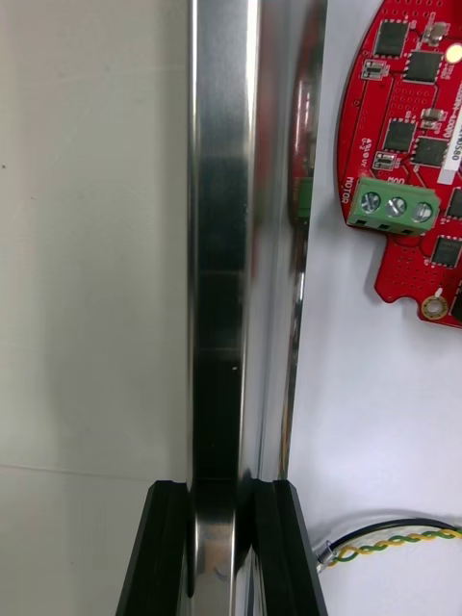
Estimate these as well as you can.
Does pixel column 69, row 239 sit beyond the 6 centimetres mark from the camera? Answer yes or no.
Yes

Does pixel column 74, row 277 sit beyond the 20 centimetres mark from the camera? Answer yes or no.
No

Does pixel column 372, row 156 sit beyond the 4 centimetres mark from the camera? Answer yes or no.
Yes

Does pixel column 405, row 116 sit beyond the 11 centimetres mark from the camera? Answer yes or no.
No

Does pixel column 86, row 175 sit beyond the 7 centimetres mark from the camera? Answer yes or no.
Yes

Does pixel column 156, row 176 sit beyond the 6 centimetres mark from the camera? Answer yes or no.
Yes

